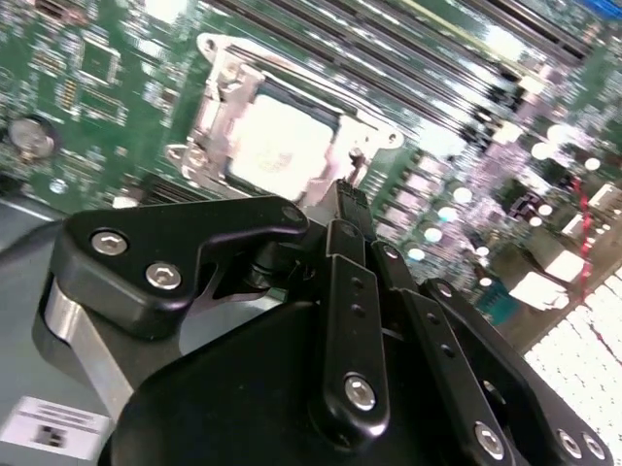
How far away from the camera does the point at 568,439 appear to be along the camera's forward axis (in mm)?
80

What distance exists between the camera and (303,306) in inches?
3.49

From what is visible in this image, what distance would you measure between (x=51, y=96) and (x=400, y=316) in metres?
0.192

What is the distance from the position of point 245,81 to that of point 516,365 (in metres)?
0.149

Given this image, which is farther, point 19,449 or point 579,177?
point 579,177

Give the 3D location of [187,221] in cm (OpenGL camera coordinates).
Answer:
(-2.9, 0.2, -9.0)

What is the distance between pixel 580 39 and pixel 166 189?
20.4 centimetres

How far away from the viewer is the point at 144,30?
0.168 m

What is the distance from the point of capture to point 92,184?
0.206 meters

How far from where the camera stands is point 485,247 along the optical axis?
0.668ft

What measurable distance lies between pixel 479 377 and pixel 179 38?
17.5 cm

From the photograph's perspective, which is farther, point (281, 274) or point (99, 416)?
point (99, 416)

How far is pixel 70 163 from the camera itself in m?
0.200

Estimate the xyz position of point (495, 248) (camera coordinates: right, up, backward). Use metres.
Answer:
(0.105, -0.010, -0.216)

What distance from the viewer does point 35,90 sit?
0.183 meters

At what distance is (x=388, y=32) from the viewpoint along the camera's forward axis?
0.534 feet

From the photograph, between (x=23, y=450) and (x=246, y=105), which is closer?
(x=23, y=450)

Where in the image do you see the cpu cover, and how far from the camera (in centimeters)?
(219, 97), 17.5 centimeters
